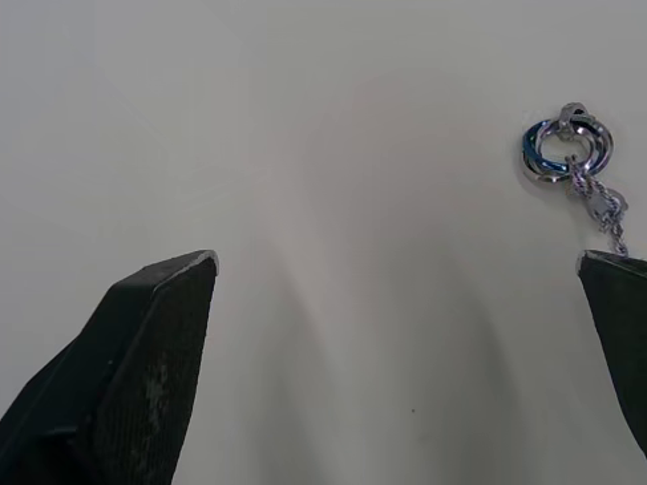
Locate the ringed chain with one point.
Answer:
(569, 150)

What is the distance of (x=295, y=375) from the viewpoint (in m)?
0.137

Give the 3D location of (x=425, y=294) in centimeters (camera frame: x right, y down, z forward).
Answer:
(2.7, 1.4, 13.8)

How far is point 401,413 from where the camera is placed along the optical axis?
5.11 inches

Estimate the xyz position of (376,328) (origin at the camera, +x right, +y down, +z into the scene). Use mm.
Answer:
(14, 23, 138)

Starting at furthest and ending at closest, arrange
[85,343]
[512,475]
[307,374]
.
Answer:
[307,374]
[512,475]
[85,343]

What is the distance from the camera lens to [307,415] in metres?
0.133

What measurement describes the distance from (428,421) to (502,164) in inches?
2.87

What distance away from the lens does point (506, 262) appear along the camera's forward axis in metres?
0.136

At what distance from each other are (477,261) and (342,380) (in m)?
0.047

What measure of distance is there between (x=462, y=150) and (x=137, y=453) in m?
0.118

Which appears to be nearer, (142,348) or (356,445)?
(142,348)

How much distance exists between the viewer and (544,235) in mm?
137

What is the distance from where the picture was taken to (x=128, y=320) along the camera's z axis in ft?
0.223

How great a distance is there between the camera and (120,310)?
70mm

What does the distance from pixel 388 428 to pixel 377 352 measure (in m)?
0.018

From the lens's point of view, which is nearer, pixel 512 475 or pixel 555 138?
pixel 512 475

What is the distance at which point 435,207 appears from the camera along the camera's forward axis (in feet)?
0.478
